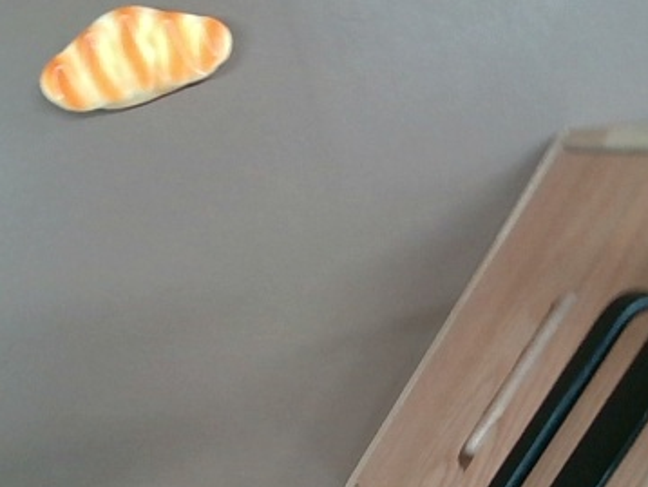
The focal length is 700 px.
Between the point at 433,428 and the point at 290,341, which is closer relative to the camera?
the point at 433,428

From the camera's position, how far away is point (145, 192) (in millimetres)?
522

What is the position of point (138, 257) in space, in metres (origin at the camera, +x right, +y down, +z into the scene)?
(-0.141, 0.011, 0.528)

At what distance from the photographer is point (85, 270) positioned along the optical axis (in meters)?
0.526

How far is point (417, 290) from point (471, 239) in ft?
0.187

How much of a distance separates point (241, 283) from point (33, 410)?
0.637 feet

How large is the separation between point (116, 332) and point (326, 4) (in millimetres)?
291

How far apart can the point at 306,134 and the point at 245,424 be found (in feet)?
0.762

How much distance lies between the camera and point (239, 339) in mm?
544

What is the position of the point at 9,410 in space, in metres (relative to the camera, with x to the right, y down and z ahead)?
(-0.248, 0.132, 0.535)

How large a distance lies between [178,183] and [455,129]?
0.211m

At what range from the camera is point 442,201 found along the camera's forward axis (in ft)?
1.783

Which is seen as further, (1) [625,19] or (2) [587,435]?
(1) [625,19]

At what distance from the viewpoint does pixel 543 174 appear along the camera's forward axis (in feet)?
1.746

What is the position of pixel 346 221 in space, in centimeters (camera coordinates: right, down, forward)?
(1.7, -1.6, 53.9)

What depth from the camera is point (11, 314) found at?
52.5 cm

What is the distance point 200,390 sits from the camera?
0.546 m

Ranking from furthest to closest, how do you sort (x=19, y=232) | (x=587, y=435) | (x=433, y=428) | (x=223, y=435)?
(x=223, y=435), (x=19, y=232), (x=433, y=428), (x=587, y=435)

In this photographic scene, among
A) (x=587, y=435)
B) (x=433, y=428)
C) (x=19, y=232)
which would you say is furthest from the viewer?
(x=19, y=232)

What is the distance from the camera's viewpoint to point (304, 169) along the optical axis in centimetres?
53.1

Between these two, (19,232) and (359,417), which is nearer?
(19,232)

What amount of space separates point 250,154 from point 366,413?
224 mm

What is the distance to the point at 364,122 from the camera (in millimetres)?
530
